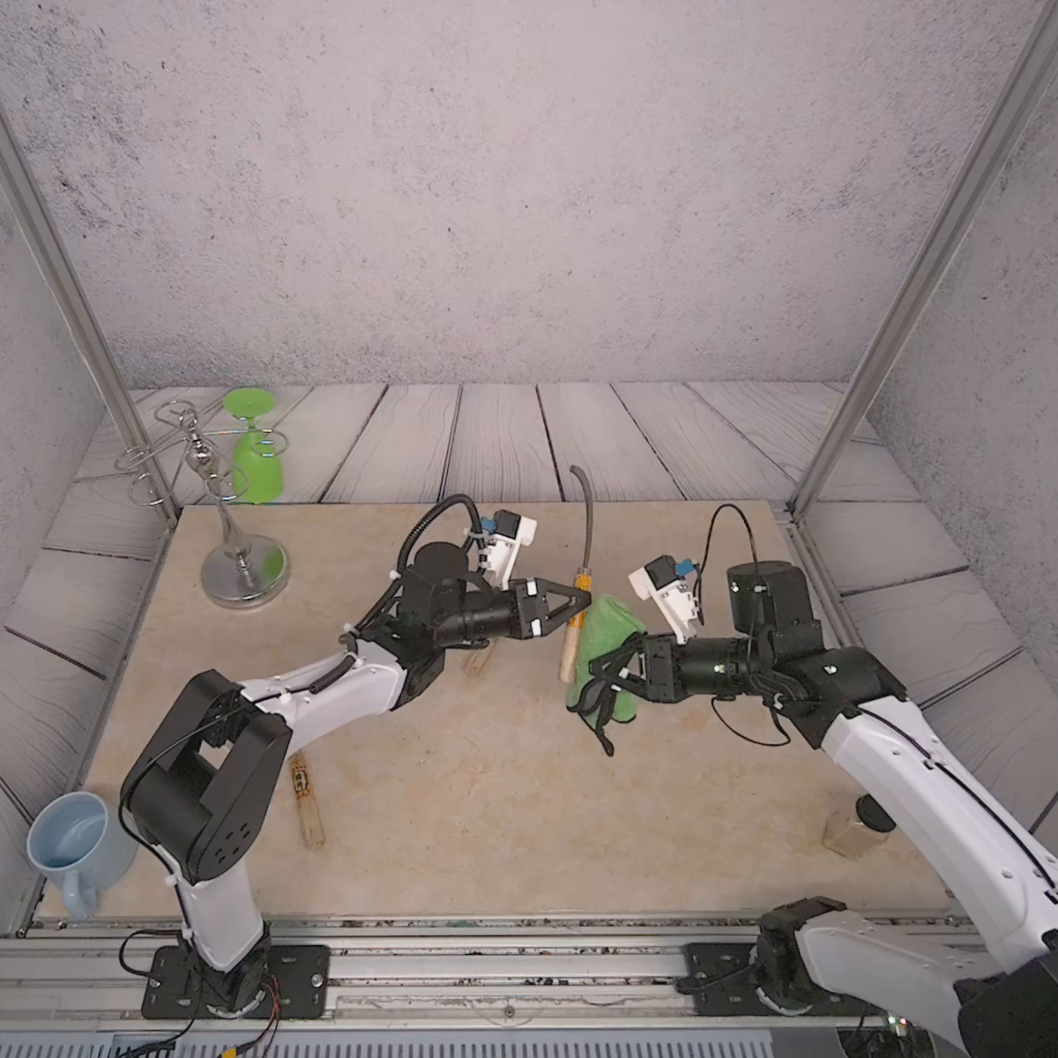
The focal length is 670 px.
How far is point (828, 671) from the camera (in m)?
0.546
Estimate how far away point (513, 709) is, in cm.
97.5
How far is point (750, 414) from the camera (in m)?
1.126
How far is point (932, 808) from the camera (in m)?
0.460
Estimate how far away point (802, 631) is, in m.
0.594
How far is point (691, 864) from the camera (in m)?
0.835
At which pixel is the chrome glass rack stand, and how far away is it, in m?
(249, 573), 1.135 m
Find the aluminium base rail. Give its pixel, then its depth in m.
(610, 972), 0.762 m
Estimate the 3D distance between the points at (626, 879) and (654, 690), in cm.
31.5
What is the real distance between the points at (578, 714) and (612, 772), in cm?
19.8
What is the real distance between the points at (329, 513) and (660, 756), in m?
0.708
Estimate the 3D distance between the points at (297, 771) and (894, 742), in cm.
68.4
